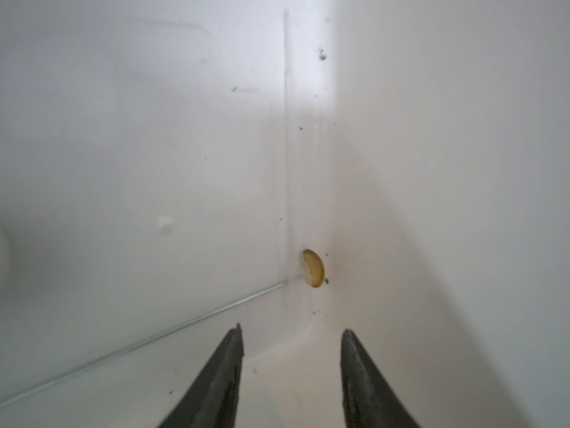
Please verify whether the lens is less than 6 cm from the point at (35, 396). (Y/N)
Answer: N
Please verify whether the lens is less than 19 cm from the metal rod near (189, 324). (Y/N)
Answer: Y
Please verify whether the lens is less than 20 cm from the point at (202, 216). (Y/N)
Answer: Y
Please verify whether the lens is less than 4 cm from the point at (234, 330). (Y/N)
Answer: N
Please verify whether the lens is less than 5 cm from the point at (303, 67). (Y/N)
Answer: N
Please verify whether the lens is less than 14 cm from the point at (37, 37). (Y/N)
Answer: Y
